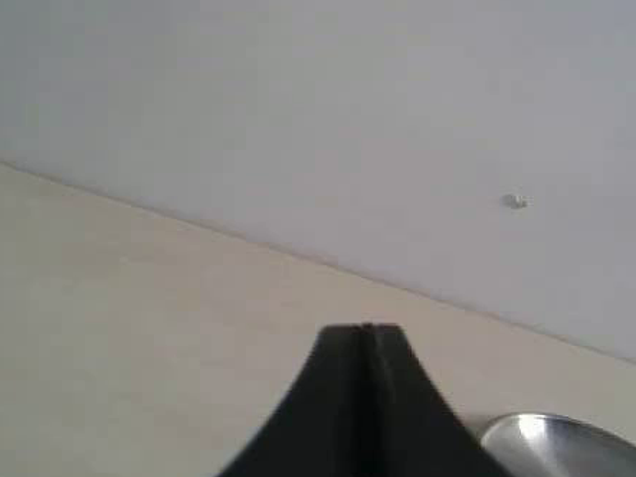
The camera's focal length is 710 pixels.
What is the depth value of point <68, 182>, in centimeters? around 73.5 centimeters
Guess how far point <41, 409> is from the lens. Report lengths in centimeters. around 44.6 centimeters
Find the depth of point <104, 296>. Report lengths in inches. around 22.5 inches
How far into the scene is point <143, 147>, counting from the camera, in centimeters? around 70.7 centimeters
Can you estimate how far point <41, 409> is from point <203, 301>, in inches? around 7.1 inches
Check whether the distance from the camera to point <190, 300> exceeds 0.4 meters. yes
